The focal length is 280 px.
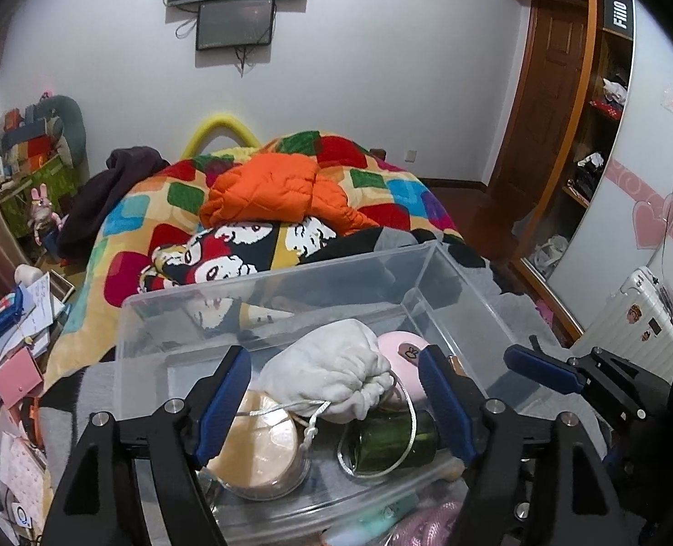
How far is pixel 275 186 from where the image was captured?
0.39m

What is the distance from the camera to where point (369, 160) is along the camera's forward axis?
32.08 inches

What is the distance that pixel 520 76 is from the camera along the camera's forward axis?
142.3 cm

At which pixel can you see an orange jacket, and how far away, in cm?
(267, 197), 37.6 cm

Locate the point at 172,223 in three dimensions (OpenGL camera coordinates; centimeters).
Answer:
(-40.3, 12.4, -59.8)

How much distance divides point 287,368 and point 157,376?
0.12 metres

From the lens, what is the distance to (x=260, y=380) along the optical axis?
14.0 centimetres

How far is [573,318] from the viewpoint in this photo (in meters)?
1.01

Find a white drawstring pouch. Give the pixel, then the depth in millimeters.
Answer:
[335,375], 133 millimeters

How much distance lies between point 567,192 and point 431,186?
1203 millimetres

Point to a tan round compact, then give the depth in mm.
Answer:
(262,443), 113 mm

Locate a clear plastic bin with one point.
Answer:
(267, 298)

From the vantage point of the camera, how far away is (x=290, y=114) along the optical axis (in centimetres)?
145.0

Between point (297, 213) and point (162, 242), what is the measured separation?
0.38 meters

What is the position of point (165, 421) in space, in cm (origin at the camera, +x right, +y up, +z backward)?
(-5.1, -4.4, -6.4)

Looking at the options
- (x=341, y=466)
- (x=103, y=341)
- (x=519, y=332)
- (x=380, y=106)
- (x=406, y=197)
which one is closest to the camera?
(x=341, y=466)

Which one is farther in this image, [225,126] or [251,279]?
[225,126]

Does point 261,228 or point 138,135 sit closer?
point 261,228

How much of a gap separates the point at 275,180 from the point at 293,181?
0.03 metres

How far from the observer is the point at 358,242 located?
39.8cm

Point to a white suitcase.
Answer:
(641, 316)

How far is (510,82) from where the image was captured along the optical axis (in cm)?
155.4

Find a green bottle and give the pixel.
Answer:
[399, 439]
